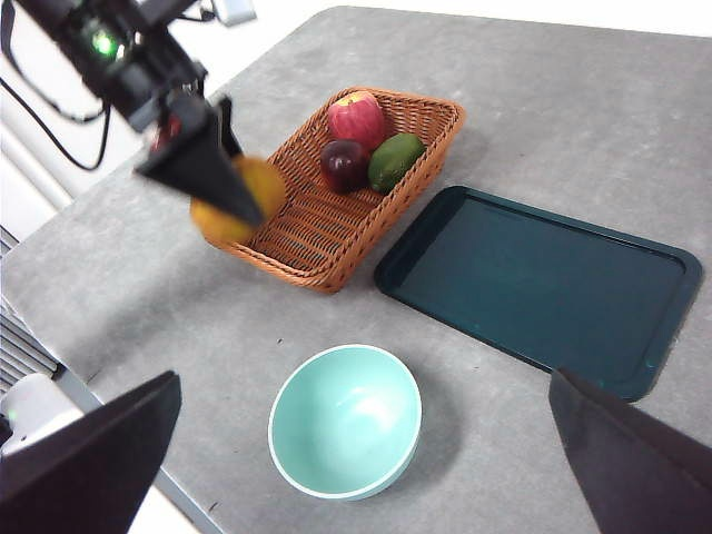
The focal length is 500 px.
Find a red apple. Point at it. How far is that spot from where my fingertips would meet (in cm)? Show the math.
Where the fingertips would meet: pixel (369, 386), depth ≈ 12.3 cm
Red apple: pixel (356, 117), depth ≈ 59.6 cm
Forward = object depth − fingertip depth = 59.6 − 12.3 = 47.3 cm
Right of the fingertips ≈ -1.1 cm
Down from the fingertips ≈ -20.6 cm
Total distance = √(forward² + right² + down²) = √(47.3² + (-1.1)² + (-20.6)²) = 51.6 cm
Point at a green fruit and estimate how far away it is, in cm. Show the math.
Location: (394, 162)
Opposite edges: (369, 186), (413, 135)
Size in pixels = √((413 − 369)² + (186 − 135)²) = 67 px
Real size ≈ 7.6 cm
Distance = focal length × real size ÷ size in pixels = 500 × 7.6 ÷ 67 = 56.7 cm
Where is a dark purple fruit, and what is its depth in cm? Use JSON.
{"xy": [342, 165], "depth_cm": 56.7}
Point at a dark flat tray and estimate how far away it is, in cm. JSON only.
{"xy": [537, 287], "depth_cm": 46.8}
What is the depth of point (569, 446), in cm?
11.2
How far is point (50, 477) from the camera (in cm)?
7.9
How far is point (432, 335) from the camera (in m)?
0.469
